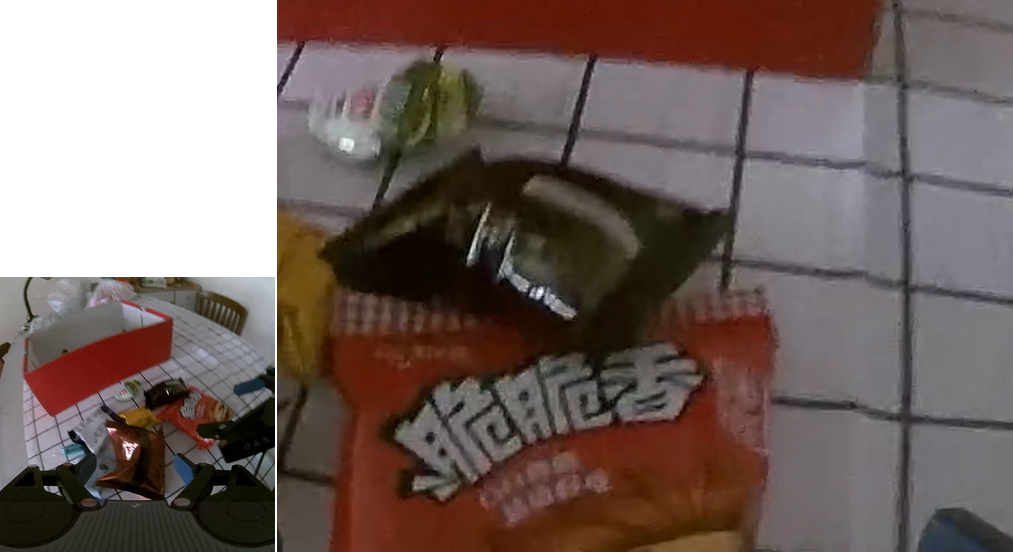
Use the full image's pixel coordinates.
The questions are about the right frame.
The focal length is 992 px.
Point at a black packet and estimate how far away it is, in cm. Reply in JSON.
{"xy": [533, 234], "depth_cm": 21.0}
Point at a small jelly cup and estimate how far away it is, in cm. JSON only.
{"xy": [400, 108], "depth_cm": 26.1}
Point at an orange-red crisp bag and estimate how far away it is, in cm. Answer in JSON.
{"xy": [573, 513], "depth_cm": 17.7}
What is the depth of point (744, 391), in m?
0.207
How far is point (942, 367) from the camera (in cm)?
22.9
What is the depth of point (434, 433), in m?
0.189
